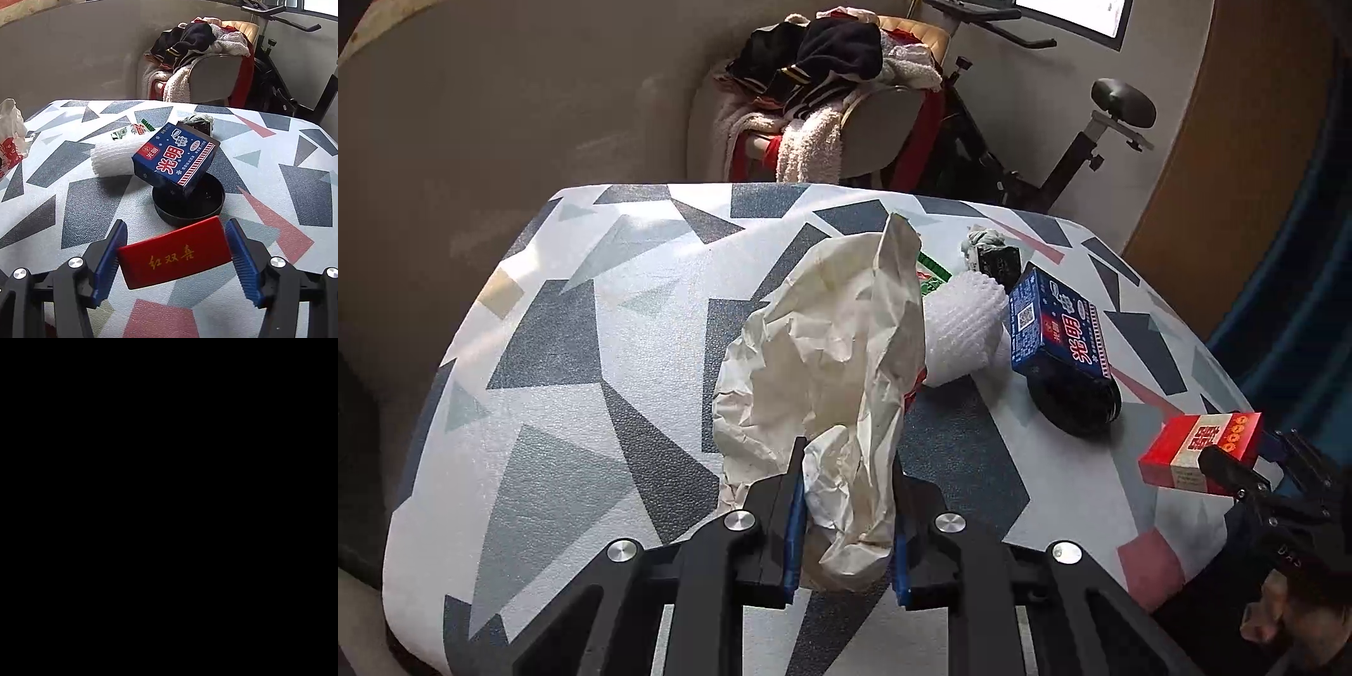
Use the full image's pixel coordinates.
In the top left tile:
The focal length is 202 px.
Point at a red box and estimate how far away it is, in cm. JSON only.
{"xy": [173, 262], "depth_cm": 8.9}
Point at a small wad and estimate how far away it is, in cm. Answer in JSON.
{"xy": [200, 119], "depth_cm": 38.7}
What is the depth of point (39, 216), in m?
0.242
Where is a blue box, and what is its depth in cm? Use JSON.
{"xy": [177, 157], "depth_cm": 25.1}
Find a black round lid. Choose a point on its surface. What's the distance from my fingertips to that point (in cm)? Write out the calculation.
Where the fingertips would meet: pixel (178, 229), depth ≈ 12.9 cm
Black round lid: pixel (190, 203), depth ≈ 26.1 cm
Forward = object depth − fingertip depth = 26.1 − 12.9 = 13.2 cm
Right of the fingertips ≈ 1.6 cm
Down from the fingertips ≈ 0.2 cm
Straight-line distance = √(forward² + right² + down²) = √(13.2² + 1.6² + 0.2²) = 13.3 cm
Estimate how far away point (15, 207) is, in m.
0.251
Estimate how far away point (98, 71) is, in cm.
109.6
